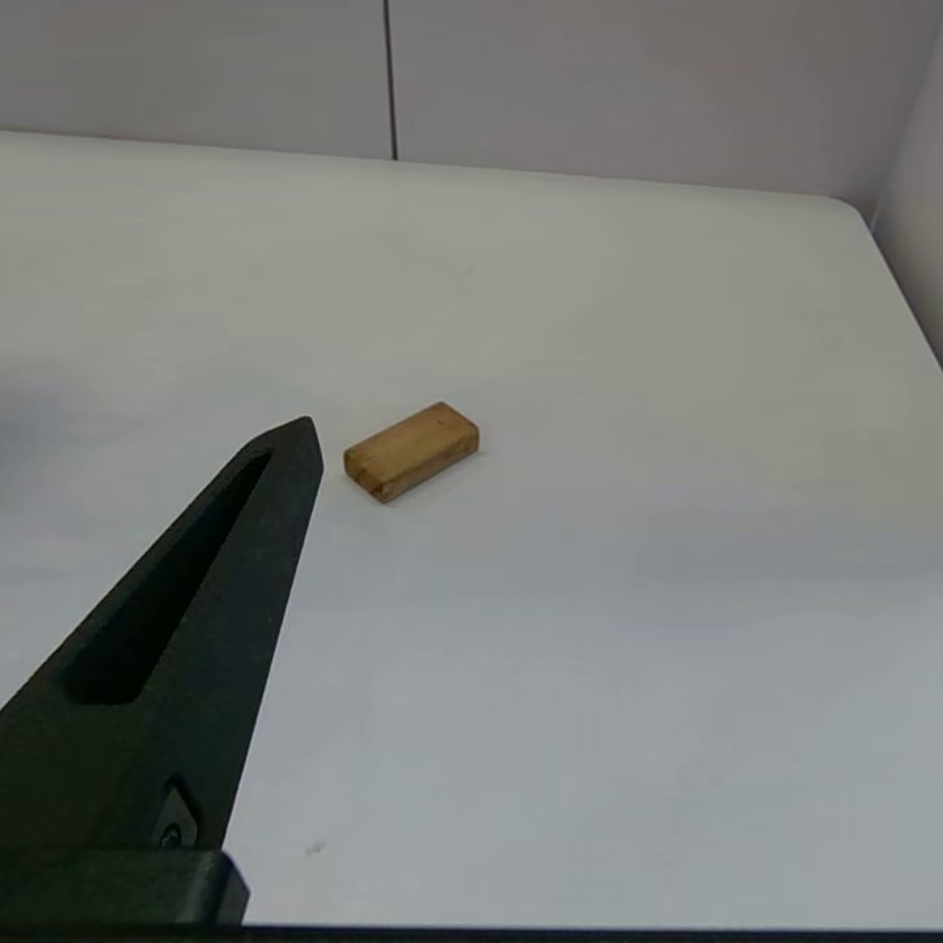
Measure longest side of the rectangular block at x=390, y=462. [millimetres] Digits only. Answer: 62
